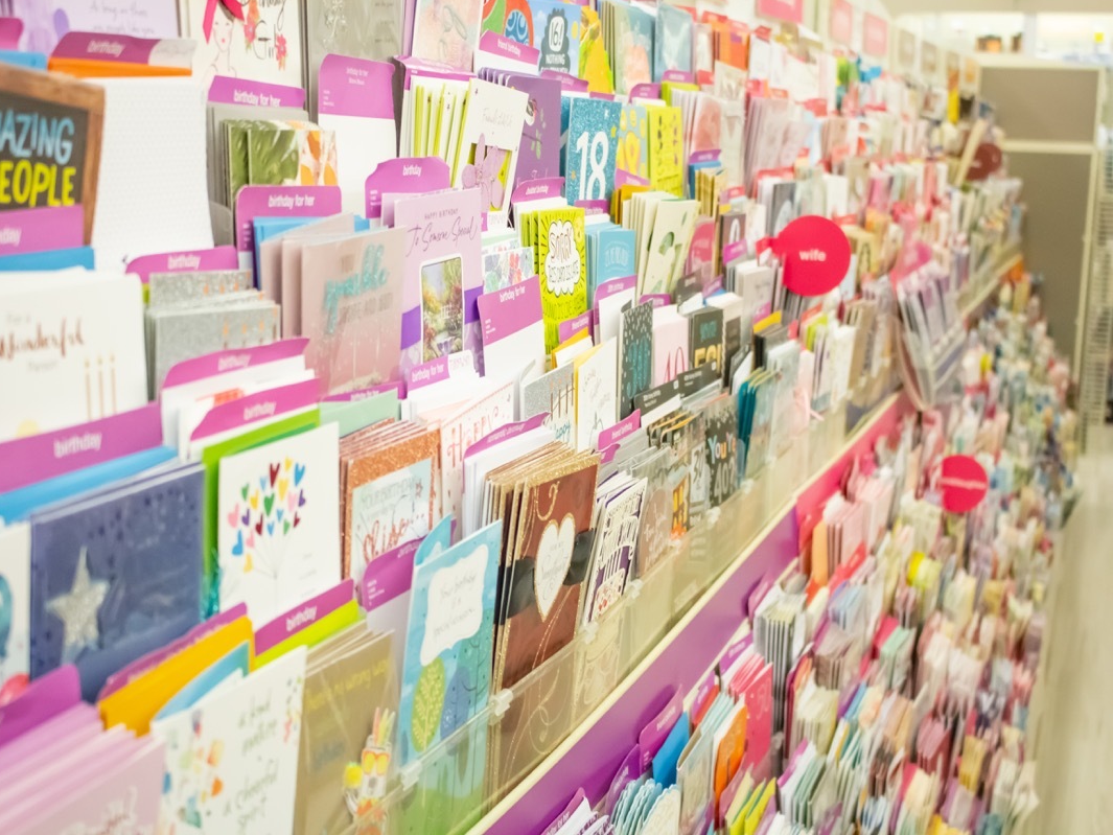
* **the blue greeting card at 447,639 span:** 20 cm.
* **object width the card with star pattern at 115,575:** 18 cm.
* **proximity winner the blue greeting card at 447,639 vs the card with star pattern at 115,575:** The card with star pattern.
